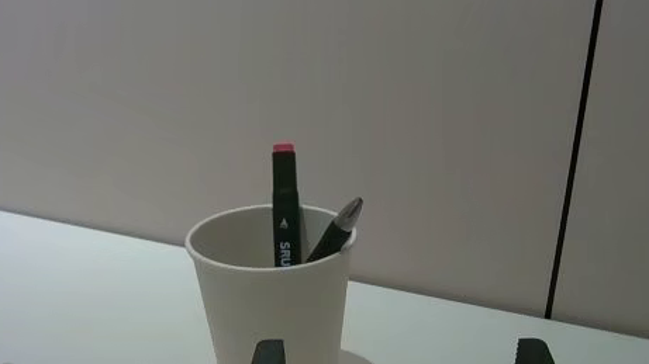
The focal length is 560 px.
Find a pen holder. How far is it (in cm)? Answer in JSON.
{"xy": [255, 300], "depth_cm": 26.1}
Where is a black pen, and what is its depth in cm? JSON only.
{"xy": [339, 229], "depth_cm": 26.9}
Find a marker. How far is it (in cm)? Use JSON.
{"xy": [286, 204], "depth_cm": 31.4}
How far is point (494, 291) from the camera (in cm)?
44.3
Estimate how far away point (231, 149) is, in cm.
48.2
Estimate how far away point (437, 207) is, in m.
0.433
